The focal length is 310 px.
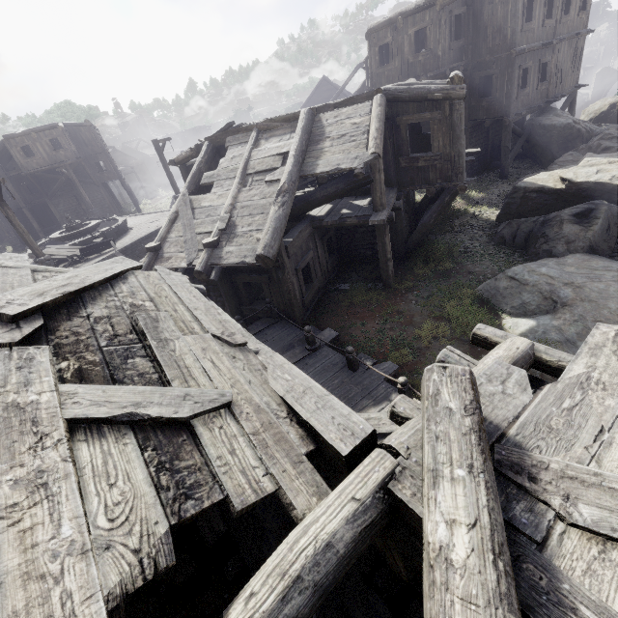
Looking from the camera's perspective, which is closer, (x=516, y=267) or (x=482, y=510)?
(x=482, y=510)

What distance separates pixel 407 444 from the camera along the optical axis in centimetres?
247

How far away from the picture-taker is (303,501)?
7.83 ft

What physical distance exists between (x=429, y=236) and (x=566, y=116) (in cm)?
1168

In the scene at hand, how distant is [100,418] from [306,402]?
1755 mm

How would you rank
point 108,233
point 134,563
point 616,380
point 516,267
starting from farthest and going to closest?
point 108,233 → point 516,267 → point 616,380 → point 134,563

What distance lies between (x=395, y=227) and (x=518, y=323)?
5.59m

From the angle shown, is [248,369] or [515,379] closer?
[515,379]

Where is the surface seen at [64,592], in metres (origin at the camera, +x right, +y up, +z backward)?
(-1.21, -1.40, -1.52)

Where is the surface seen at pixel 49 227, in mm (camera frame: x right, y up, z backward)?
(-30206, 9506, -36000)

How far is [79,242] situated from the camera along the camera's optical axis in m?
18.7

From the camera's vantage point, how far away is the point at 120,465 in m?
2.15

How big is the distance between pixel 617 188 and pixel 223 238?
40.6ft

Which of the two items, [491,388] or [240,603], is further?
[491,388]

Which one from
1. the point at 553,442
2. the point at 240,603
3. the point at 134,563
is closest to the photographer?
the point at 134,563

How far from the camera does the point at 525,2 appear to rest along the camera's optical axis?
47.1 feet

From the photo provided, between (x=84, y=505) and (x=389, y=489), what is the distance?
1.99 metres

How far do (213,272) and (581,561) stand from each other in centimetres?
872

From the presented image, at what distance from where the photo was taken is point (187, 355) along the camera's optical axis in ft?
11.0

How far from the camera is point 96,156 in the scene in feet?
105

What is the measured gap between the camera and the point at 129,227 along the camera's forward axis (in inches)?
868

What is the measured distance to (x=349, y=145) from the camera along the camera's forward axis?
9266 mm

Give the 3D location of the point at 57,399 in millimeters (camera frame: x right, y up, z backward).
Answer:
(-1910, -685, -2346)
